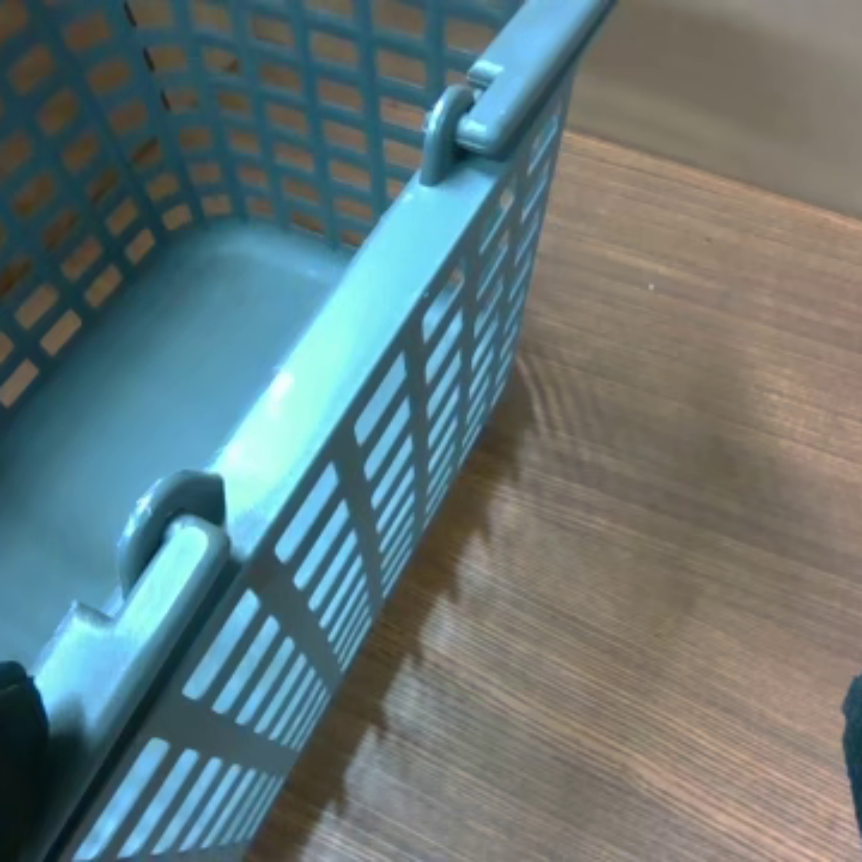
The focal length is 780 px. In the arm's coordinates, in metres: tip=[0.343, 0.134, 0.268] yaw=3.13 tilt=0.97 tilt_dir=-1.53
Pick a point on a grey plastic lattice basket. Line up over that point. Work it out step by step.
Grey plastic lattice basket: at (13, 183)
Where the gripper would land: (486, 821)
Gap right in the image: about -0.220 m
Gap up in the image: about 0.264 m
Image right, in the arm's axes = (cos(yaw), sin(yaw)) = (cos(3.13), sin(3.13)) = (-1.000, 0.012)
Image up, in the arm's axes = (-sin(yaw), cos(yaw)) = (-0.012, -1.000)
Move = gap right * image right + gap up * image up = -0.220 * (-1.000, 0.012) + 0.264 * (-0.012, -1.000) = (0.217, -0.267) m
Goal = tip + move = (0.343, 0.134) + (0.217, -0.267) = (0.560, -0.133) m
Length of the move = sqrt(0.217^2 + (-0.267)^2) = 0.344 m
Lined up to begin with (within 0.02 m)? 0.344 >= 0.02, so no
